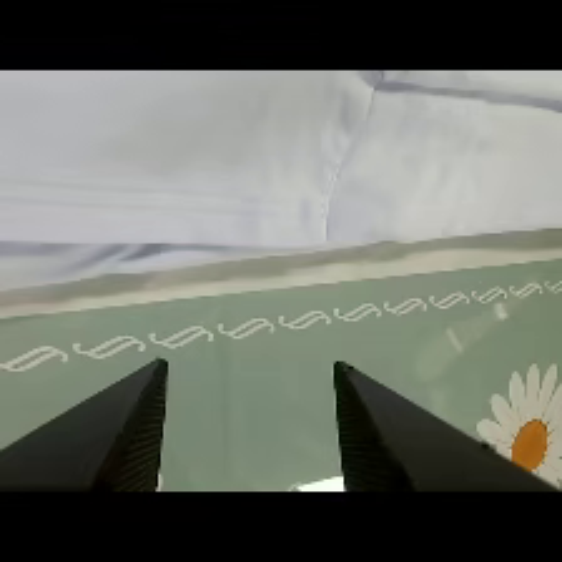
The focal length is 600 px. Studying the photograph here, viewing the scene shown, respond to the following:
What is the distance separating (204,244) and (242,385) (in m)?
0.075

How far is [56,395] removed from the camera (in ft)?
0.871

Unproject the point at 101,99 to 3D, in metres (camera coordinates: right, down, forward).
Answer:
(-0.068, -0.082, 0.256)

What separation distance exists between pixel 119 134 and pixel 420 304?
200 mm

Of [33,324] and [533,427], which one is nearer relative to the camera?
[33,324]

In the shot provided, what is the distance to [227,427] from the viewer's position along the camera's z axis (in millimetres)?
308

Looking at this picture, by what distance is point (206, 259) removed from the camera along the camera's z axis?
29.1cm

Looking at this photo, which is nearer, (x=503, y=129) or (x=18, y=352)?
(x=18, y=352)

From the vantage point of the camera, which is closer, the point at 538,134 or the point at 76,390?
the point at 76,390

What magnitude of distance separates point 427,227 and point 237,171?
0.421 feet

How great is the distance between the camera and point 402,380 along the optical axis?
1.185 feet

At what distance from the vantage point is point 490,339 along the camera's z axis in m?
0.393

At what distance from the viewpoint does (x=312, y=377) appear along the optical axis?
0.330 metres

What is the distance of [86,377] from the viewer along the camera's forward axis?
27.1 centimetres

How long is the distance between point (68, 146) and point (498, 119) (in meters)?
0.260

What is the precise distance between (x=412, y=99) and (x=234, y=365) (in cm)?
17.9

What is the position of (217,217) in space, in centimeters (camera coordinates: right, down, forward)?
(-2.2, -3.5, 29.0)

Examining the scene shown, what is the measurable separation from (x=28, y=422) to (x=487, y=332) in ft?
0.922

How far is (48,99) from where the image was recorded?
24.6 centimetres

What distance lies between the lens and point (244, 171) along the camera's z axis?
294 mm

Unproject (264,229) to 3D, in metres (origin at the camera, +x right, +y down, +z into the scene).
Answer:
(0.001, -0.031, 0.303)
